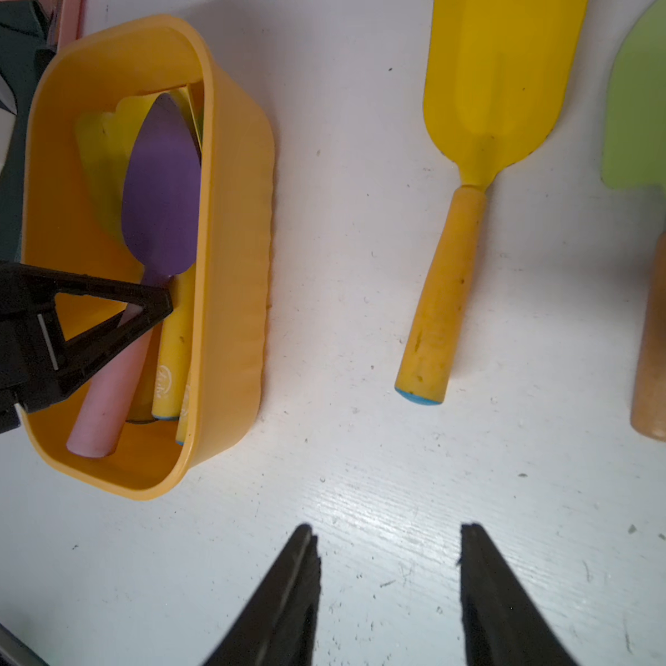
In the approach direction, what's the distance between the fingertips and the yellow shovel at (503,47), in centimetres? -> 15.8 centimetres.
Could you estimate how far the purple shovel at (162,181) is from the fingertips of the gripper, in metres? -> 0.230 metres.
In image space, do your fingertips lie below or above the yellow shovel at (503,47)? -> Below.
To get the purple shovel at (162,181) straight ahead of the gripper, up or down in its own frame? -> Up.
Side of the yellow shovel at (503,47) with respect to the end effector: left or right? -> Right.
